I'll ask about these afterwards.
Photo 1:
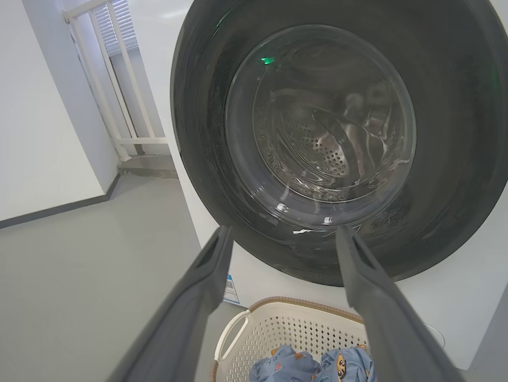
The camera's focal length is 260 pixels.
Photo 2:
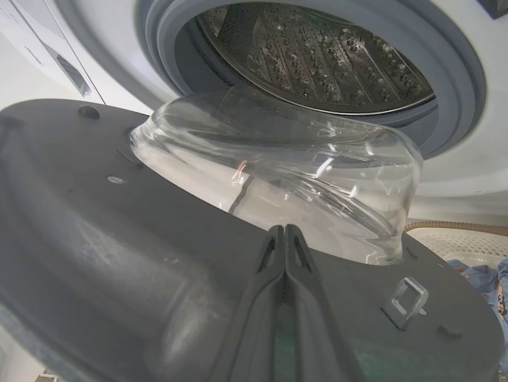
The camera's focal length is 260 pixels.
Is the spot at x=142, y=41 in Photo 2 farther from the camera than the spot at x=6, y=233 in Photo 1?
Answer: no
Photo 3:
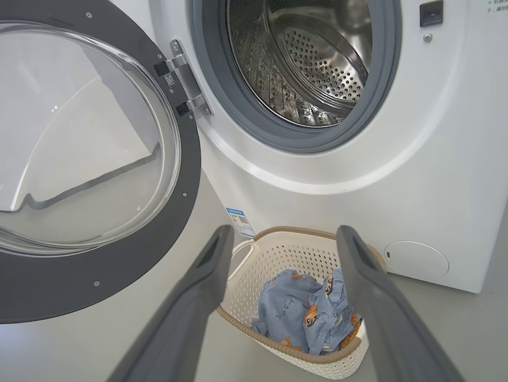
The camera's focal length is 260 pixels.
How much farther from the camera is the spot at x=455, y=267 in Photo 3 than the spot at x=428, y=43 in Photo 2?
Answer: 25.0 cm
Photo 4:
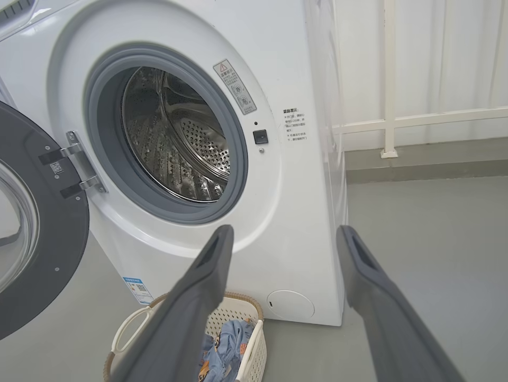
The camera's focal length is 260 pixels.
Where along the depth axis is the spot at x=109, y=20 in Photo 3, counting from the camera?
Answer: about 36.7 cm
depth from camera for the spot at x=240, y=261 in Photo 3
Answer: about 62.5 cm
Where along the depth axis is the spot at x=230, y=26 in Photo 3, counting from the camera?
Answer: about 44.8 cm
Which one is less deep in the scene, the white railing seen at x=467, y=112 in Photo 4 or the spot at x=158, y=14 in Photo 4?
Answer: the spot at x=158, y=14 in Photo 4
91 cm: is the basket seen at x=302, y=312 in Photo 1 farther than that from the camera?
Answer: no
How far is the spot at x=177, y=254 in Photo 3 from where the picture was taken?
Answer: about 80.4 cm
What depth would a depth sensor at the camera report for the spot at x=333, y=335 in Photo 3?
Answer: about 38.1 cm
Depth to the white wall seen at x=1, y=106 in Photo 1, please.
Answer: about 117.2 cm
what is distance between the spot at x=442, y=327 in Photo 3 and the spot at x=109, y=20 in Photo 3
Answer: about 68.5 cm
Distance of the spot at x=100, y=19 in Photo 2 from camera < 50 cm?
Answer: yes
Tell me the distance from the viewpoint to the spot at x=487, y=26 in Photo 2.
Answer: about 10.5 cm
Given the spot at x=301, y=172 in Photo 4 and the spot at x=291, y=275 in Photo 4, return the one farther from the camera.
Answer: the spot at x=291, y=275 in Photo 4
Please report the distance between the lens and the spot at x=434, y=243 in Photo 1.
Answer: about 29.9 cm
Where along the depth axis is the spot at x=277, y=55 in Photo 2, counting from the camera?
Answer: about 41.0 cm
